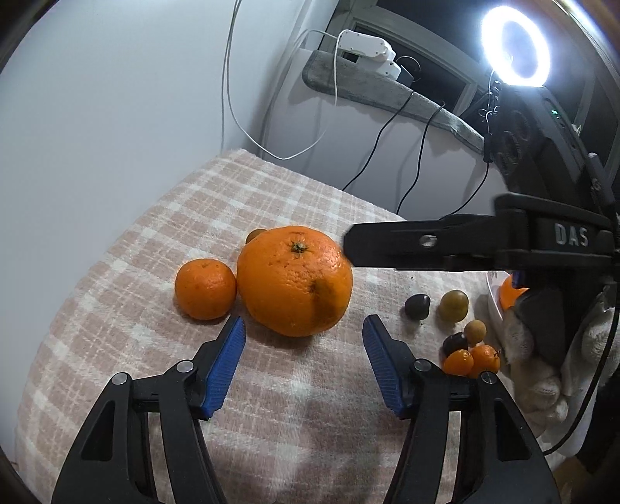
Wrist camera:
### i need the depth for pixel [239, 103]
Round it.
Somewhere near 11 inches.

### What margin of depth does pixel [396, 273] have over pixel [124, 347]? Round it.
Close to 5 inches.

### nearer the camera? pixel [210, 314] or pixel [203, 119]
Pixel [210, 314].

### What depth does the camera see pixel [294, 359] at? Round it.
Depth: 5 inches.

